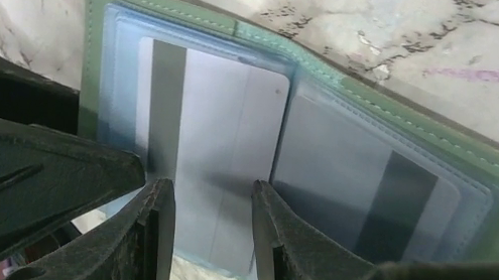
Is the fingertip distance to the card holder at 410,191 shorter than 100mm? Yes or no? yes
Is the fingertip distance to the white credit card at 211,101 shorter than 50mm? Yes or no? yes
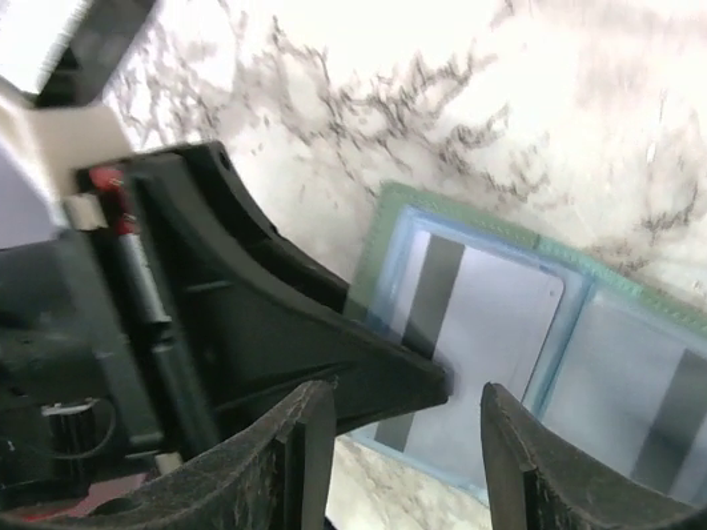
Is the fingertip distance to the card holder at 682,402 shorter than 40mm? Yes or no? no
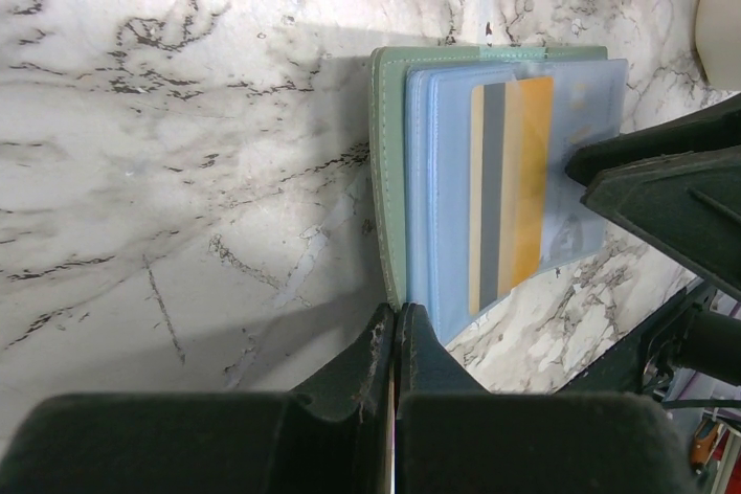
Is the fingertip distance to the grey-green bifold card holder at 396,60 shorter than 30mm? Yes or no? no
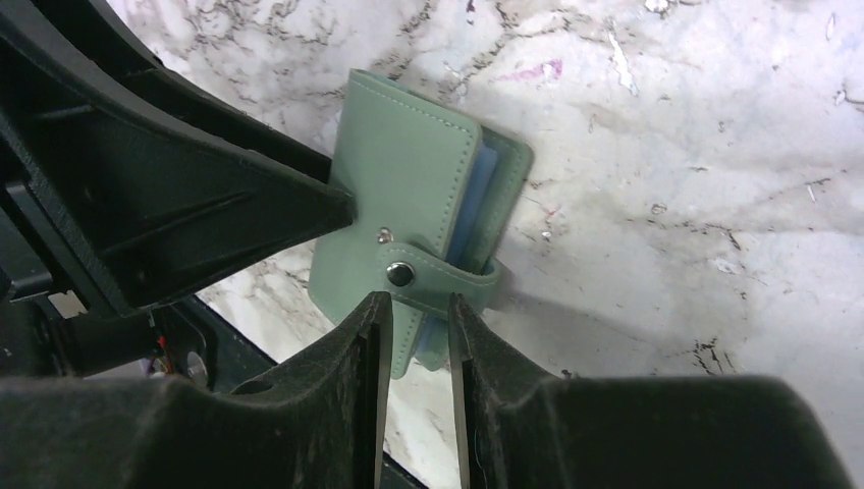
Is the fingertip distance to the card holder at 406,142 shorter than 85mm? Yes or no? yes
